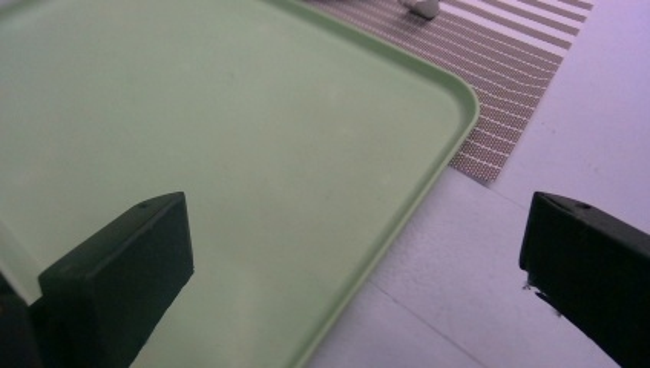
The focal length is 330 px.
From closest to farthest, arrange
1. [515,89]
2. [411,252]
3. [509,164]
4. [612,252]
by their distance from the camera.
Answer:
[612,252] → [411,252] → [509,164] → [515,89]

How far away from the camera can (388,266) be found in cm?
18.0

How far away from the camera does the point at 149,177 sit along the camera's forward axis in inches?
8.13

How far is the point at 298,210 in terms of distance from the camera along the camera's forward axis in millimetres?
194

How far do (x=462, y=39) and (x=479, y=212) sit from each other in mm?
160

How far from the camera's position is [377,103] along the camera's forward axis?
9.25 inches

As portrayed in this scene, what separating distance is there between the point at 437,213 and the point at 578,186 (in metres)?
0.093

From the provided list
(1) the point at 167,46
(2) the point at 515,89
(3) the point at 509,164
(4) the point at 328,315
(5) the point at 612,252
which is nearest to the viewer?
(5) the point at 612,252

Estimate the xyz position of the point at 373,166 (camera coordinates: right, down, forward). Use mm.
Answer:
(31, -11, 209)

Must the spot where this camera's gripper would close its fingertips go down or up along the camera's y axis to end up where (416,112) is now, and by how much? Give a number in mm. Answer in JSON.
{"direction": "up", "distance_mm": 56}

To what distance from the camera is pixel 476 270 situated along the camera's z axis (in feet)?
0.585

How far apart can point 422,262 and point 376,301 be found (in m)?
0.033

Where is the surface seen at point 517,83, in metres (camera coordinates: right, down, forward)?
(0.145, -0.075, 0.249)

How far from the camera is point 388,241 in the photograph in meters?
0.177

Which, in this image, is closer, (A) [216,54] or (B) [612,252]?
(B) [612,252]

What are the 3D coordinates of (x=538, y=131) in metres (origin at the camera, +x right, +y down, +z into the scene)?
(0.147, -0.036, 0.227)

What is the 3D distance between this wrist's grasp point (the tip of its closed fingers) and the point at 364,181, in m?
0.093

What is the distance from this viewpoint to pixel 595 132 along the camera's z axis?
8.90 inches

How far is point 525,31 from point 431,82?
0.379 ft

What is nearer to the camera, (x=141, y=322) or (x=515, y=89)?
(x=141, y=322)

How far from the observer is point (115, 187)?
0.203 meters

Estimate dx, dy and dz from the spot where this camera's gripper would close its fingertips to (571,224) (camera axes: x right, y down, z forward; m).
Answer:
(0.048, 0.003, -0.036)

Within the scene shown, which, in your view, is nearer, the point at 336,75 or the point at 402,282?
the point at 402,282

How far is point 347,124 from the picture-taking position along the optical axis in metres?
0.226

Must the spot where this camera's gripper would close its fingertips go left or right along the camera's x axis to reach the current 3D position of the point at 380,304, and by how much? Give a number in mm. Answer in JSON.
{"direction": "right", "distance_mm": 20}

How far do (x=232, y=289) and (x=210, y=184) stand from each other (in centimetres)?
6.6

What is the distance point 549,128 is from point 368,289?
0.560ft
